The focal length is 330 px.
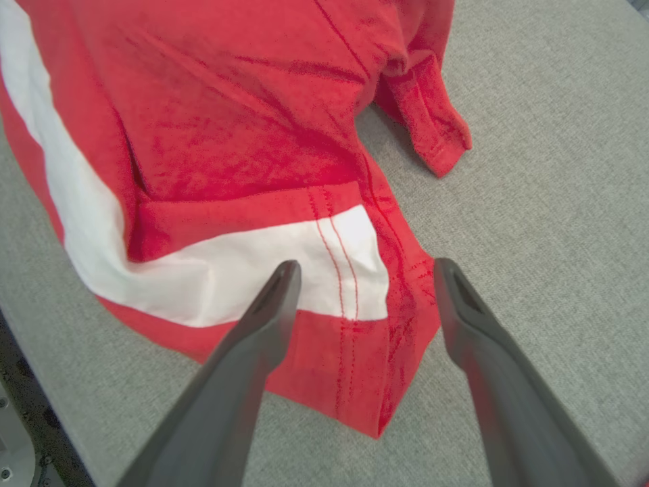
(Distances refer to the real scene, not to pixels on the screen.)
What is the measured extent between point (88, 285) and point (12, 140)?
93 mm

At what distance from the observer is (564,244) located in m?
0.16

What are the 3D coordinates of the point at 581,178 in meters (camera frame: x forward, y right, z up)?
(0.169, 0.141, 0.036)

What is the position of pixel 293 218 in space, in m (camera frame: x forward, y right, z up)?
(0.121, -0.011, 0.009)

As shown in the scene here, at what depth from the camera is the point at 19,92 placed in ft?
0.49

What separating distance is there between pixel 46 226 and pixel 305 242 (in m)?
0.13

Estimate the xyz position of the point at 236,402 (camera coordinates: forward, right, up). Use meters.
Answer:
(0.066, -0.017, -0.031)

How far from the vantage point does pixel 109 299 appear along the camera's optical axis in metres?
0.12

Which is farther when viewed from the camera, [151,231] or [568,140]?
[568,140]

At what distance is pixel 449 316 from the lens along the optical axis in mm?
84

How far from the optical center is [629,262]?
0.520ft

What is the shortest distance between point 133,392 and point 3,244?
9.7 centimetres

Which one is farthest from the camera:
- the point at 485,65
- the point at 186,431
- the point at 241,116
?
the point at 485,65

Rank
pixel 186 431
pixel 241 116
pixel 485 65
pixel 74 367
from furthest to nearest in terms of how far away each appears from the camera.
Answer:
pixel 485 65, pixel 74 367, pixel 241 116, pixel 186 431

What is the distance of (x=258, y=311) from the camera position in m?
0.09

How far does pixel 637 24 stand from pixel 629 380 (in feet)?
0.85

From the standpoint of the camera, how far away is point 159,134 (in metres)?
0.12

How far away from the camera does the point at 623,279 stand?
156 mm

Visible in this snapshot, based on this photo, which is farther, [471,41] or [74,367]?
[471,41]

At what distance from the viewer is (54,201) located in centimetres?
12.9

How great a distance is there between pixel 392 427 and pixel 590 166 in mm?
173

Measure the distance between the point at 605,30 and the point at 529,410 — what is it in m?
0.28

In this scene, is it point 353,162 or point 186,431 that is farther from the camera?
point 353,162
